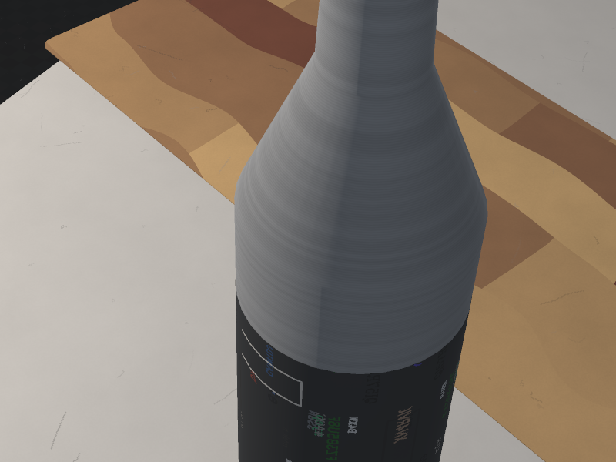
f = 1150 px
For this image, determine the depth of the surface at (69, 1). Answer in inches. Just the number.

93.0

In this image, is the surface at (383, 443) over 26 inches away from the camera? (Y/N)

N

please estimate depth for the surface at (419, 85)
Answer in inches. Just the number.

11.8

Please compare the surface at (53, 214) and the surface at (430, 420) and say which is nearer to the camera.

surface at (430, 420)

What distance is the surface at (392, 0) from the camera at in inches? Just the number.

10.9

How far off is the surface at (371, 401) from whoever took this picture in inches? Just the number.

13.9

